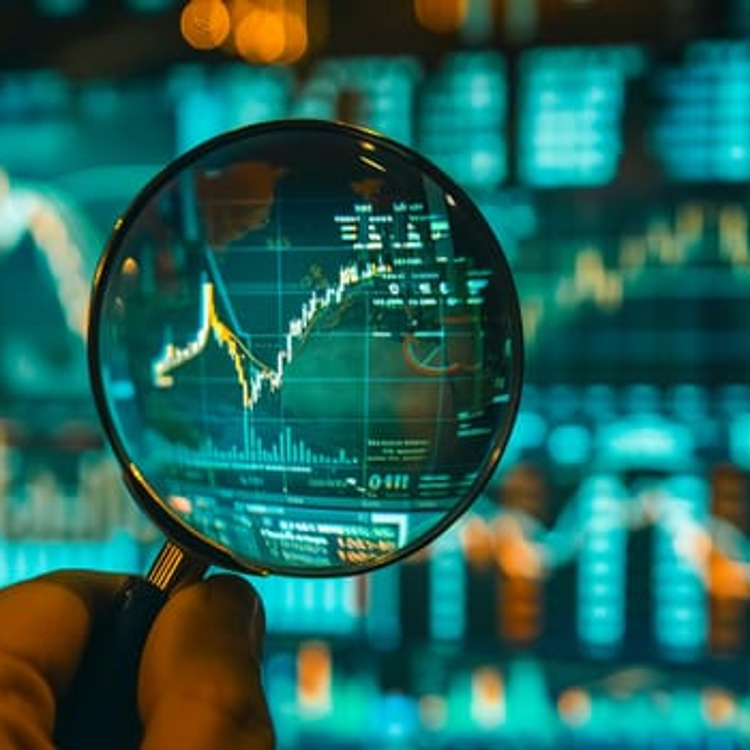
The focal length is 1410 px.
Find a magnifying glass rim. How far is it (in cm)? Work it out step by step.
Pixel: (108, 418)
Edge pixels: (232, 568), (343, 123)
Size in pixels = √((343 − 232)² + (568 − 123)²) = 459 px
Actual size ≈ 7.6 cm
Distance = focal length × actual size ÷ size in pixels = 1410 × 7.6 ÷ 459 = 23.3 cm
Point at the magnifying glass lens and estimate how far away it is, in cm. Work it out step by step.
Pixel: (305, 348)
Edge pixels: (283, 125), (326, 571)
Size in pixels = √((326 − 283)² + (571 − 125)²) = 448 px
Actual size ≈ 7.5 cm
Distance = focal length × actual size ÷ size in pixels = 1410 × 7.5 ÷ 448 = 23.6 cm
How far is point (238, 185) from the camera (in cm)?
24.2
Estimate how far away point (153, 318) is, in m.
0.24
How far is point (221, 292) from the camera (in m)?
0.24
